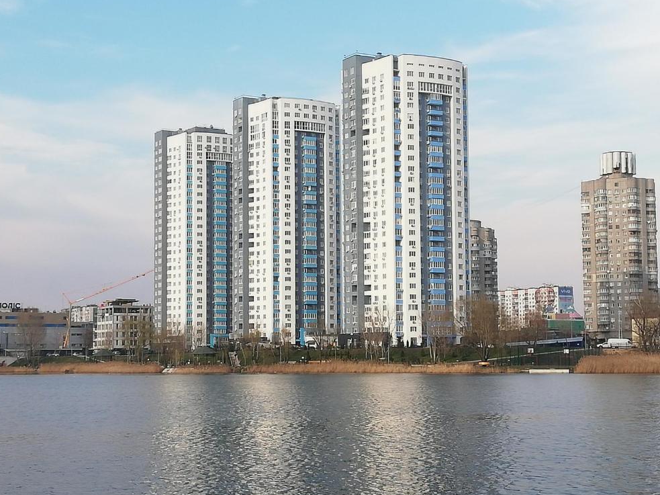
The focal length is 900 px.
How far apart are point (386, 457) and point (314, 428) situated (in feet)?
59.8

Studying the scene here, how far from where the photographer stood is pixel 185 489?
157ft

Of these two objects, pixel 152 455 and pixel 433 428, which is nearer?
pixel 152 455

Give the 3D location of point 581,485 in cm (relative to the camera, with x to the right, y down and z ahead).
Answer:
(1318, 1246, 4701)

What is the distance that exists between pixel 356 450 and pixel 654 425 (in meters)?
27.0

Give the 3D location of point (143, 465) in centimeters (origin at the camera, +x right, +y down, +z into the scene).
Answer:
(-1162, 1359, 5582)

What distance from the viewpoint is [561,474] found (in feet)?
165

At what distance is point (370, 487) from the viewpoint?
47451 mm

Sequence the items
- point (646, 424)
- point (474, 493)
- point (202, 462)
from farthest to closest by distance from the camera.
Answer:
point (646, 424)
point (202, 462)
point (474, 493)

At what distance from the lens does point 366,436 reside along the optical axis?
68.9m

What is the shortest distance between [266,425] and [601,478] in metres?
36.4

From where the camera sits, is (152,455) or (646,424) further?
(646,424)

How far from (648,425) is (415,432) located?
19.2 m

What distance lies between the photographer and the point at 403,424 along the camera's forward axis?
7701cm

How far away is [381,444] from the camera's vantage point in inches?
2518

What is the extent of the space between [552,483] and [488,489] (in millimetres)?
3942

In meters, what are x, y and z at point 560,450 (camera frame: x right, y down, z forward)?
(15.36, 13.54, 59.89)

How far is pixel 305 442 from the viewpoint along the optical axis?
66.2 metres

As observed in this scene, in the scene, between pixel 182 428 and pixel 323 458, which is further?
pixel 182 428

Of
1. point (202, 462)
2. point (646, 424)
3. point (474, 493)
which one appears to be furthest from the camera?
point (646, 424)

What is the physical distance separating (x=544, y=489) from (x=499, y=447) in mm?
15726

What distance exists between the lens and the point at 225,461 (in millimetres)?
57205

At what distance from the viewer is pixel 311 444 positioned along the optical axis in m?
65.0
